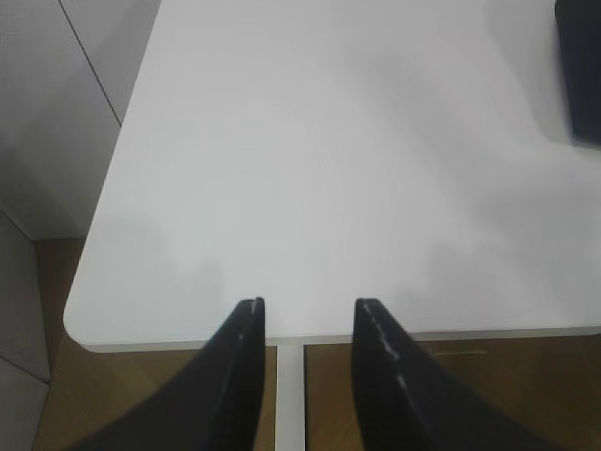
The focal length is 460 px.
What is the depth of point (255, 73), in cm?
52.4
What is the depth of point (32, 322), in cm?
123.2
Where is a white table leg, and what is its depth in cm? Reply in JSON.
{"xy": [289, 395], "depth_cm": 106.7}
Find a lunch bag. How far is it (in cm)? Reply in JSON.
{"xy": [582, 65], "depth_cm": 47.3}
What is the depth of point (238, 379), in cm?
8.1
